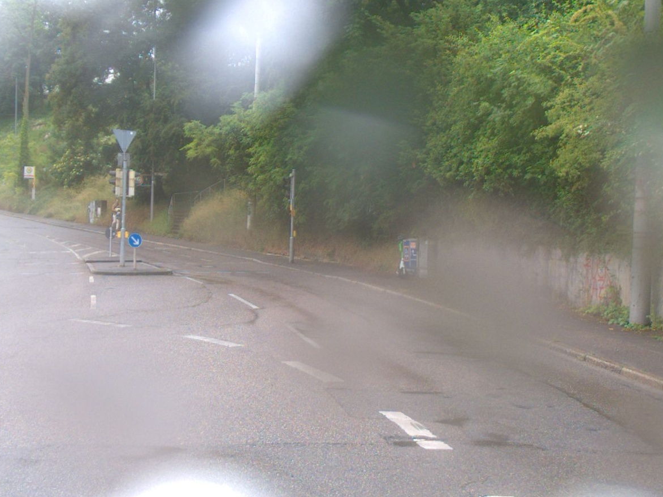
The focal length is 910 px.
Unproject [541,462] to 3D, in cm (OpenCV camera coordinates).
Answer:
(154, 150, 681)

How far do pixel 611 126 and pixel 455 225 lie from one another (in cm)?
1090

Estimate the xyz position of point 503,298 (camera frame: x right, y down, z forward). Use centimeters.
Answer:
(379, 105, 2036)

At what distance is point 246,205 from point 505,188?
897 inches

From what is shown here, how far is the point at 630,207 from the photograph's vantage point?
648 inches

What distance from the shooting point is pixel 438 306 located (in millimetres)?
19405

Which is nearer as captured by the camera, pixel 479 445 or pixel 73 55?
pixel 479 445

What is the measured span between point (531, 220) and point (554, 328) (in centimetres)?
589

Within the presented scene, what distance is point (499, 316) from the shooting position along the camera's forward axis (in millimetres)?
16861

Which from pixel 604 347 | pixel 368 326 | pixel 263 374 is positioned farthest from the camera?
pixel 368 326

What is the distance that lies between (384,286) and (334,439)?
54.7 ft

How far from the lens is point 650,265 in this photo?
15596 mm

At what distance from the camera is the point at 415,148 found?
26116 mm

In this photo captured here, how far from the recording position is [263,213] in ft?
136

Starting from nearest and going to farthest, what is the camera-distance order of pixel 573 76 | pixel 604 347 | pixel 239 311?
pixel 604 347
pixel 239 311
pixel 573 76

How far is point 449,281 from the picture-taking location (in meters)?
25.6

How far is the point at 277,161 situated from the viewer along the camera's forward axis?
3487 cm

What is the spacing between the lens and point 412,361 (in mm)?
11696

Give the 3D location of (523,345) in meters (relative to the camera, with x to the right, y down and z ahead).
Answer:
(2.80, 1.36, 13.55)

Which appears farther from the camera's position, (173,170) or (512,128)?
(173,170)

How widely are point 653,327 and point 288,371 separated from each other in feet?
24.1

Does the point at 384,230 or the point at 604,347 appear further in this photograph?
the point at 384,230

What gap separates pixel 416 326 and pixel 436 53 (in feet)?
40.3
